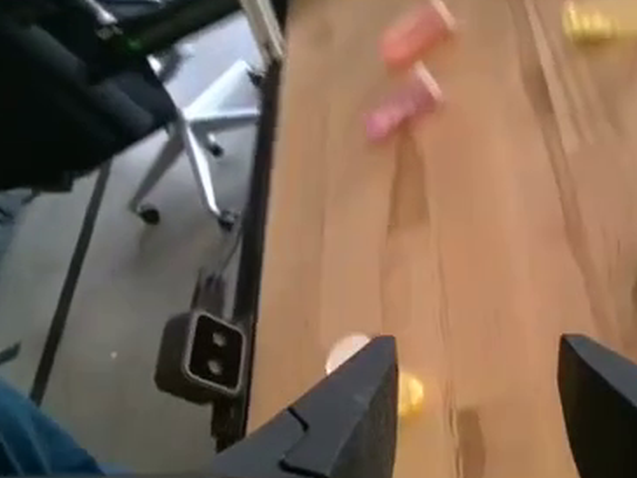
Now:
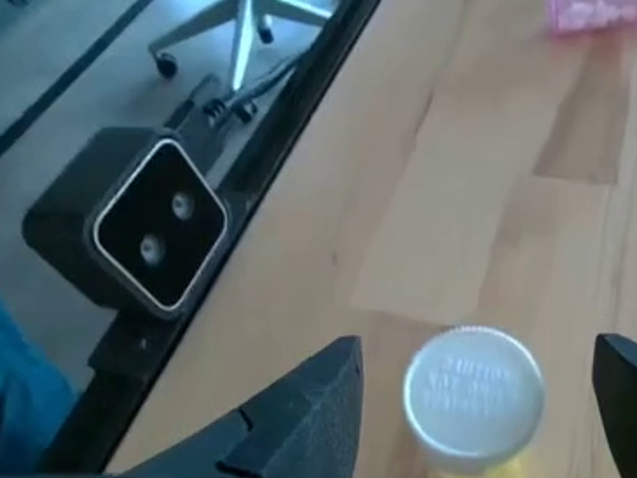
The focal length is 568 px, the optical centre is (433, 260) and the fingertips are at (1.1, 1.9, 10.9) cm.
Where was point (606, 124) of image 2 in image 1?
[417, 186]
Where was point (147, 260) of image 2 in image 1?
[215, 373]
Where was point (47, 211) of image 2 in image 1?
[164, 372]
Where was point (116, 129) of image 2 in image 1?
[176, 318]
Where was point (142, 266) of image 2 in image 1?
[214, 376]
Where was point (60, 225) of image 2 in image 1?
[173, 374]
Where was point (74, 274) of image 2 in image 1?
[185, 394]
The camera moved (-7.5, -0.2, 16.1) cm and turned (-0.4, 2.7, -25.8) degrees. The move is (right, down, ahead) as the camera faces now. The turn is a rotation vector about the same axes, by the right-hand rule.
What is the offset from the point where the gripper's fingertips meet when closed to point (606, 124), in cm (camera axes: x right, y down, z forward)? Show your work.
In image 1: (417, 186)
Lens distortion: small
Without the rotation = (417, 186) rotated by (0.4, -2.7, 25.8) degrees = (426, 176)
Shift in x = 426 - 606 = -180 px
Pixels from centre = 426 - 433 = -7 px
Depth = (focal length · move right - pixels from centre · move ahead) / shift = (568 · (-7.5) - (-7) · 16.1) / (-180) = (-4260 - (-112.7)) / (-180) = -4147.3 / (-180) = 23.0 cm
Right of the camera = (x - centre x) · depth / focal length = (606 - 433) · 23.0 / 568 = 7.0 cm
Down from the camera = (y - centre y) · depth / focal length = (124 - 260) · 23.0 / 568 = -5.5 cm
Offset = (right, down, depth) - fingertips = (7.0, -5.5, 23.0) - (1.1, 1.9, 10.9) = (5.9, -7.4, 12.1) cm
Between the fingers? no
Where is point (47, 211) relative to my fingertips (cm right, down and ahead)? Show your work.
In image 1: (164, 372)
Lens distortion: small
Without the rotation = (164, 372) rotated by (0.4, -2.7, 25.8) degrees = (110, 233)
Shift in x = 110 - 47 = 63 px
Pixels from centre = 110 - 433 = -323 px
Depth = (focal length · move right - pixels from centre · move ahead) / shift = (568 · (-7.5) - (-323) · 16.1) / 63 = (-4260 - (-5200.3)) / 63 = 940.3 / 63 = 14.9 cm
Right of the camera ≈ -10.3 cm
Down from the camera ≈ -1.3 cm
Offset = (right, down, depth) - fingertips = (-10.3, -1.3, 14.9) - (1.1, 1.9, 10.9) = (-11.4, -3.2, 4.0) cm
Between the fingers? no
